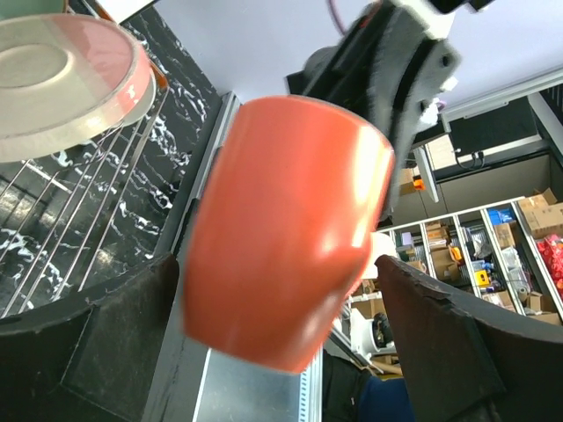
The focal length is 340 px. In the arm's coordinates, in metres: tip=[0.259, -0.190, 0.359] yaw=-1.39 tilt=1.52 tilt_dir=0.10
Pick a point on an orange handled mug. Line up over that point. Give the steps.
Orange handled mug: at (280, 250)
Spot straight below the gripper: (278, 258)
Offset right in the picture ≈ -0.023 m
Offset up in the picture ≈ -0.010 m (measured parallel to the ground, though from here the point appears above the landing spot)
Picture right, in the arm's axes = (cos(yaw), sin(yaw)) = (cos(-1.39), sin(-1.39)) = (0.180, -0.984)
Picture up, in the arm's axes = (-sin(yaw), cos(yaw)) = (0.984, 0.180)
Move = offset right × picture right + offset up × picture up = -0.023 × (0.180, -0.984) + (-0.010) × (0.984, 0.180) = (-0.014, 0.021) m
Target = tip + move = (0.259, -0.190) + (-0.014, 0.021) = (0.245, -0.169) m
Distance to move = √((-0.014)² + 0.021²) = 0.025 m
Lined up already (within 0.02 m)? 0.025 ≥ 0.02, so no
